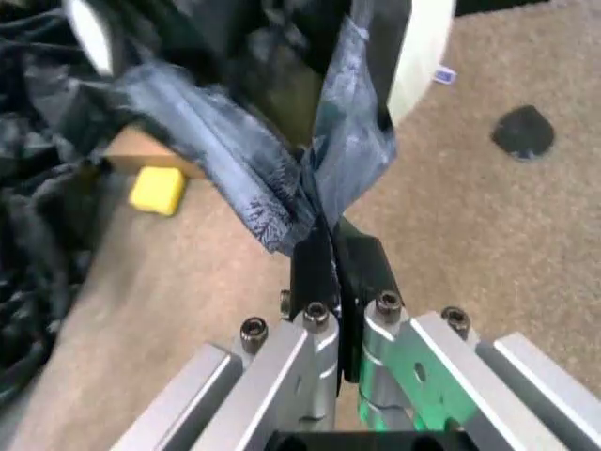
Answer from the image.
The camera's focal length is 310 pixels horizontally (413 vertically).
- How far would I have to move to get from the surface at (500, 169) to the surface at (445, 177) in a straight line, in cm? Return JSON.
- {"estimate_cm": 6.6}
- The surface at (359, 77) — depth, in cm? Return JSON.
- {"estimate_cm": 11.8}
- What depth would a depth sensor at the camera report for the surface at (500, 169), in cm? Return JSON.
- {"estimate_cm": 39.8}
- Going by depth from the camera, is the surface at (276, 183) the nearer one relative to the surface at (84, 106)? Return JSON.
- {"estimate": true}
